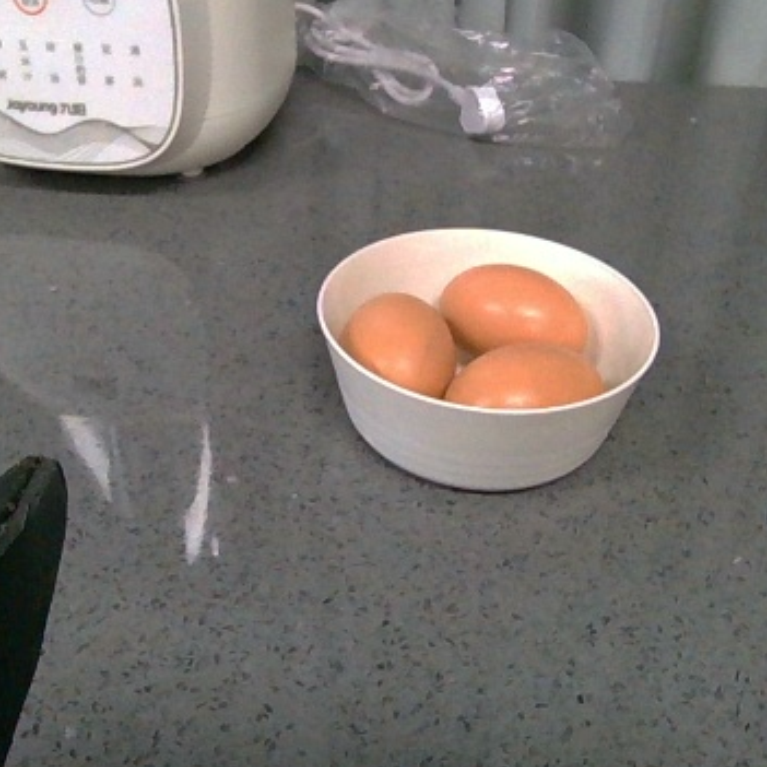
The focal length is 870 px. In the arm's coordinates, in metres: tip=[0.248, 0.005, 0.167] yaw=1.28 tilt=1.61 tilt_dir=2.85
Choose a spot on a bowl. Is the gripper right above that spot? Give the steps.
Bowl: at (468, 449)
Going straight down, the gripper lands: below the image
Error right in the image ≈ 0.034 m
Error up in the image ≈ 0.142 m
Image right, in the arm's axes = (cos(yaw), sin(yaw)) = (cos(1.28), sin(1.28)) = (0.287, 0.958)
Image up, in the arm's axes = (-sin(yaw), cos(yaw)) = (-0.958, 0.287)
Move = error right × image right + error up × image up = 0.034 × (0.287, 0.958) + 0.142 × (-0.958, 0.287) = (-0.126, 0.073) m
New position = tip + move = (0.248, 0.005) + (-0.126, 0.073) = (0.122, 0.078) m
Distance to move = √((-0.126)² + 0.073²) = 0.146 m
Lined up (within 0.02 m)? 0.146 ≥ 0.02, so no
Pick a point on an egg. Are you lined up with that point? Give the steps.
Egg: at (396, 335)
Going straight down, the gripper lands: below the image
Error right in the image ≈ 0.013 m
Error up in the image ≈ 0.182 m
Image right, in the arm's axes = (cos(yaw), sin(yaw)) = (cos(1.28), sin(1.28)) = (0.287, 0.958)
Image up, in the arm's axes = (-sin(yaw), cos(yaw)) = (-0.958, 0.287)
Move = error right × image right + error up × image up = 0.013 × (0.287, 0.958) + 0.182 × (-0.958, 0.287) = (-0.171, 0.065) m
New position = tip + move = (0.248, 0.005) + (-0.171, 0.065) = (0.077, 0.070) m
Distance to move = √((-0.171)² + 0.065²) = 0.183 m
Lined up (within 0.02 m)? 0.183 ≥ 0.02, so no
